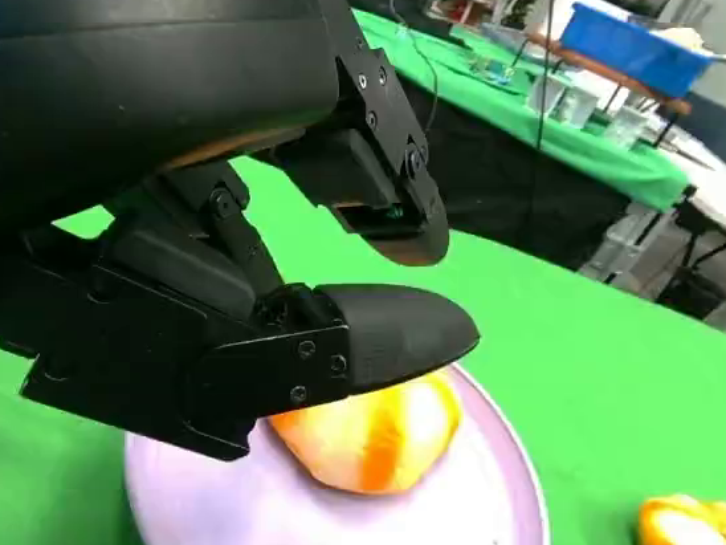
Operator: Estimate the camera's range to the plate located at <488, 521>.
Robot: approximately 25.7 centimetres
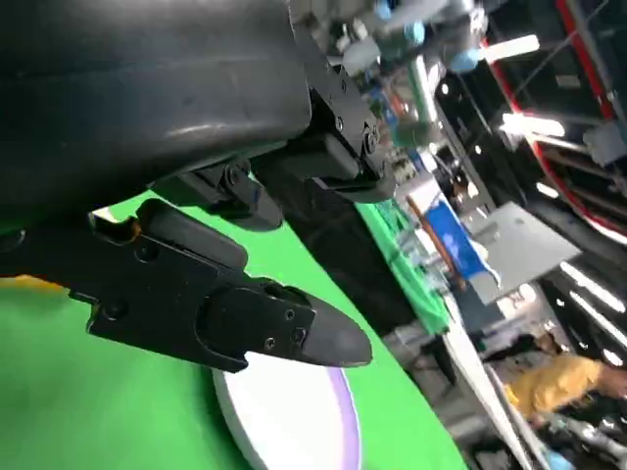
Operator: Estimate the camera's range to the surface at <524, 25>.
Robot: approximately 461.9 centimetres
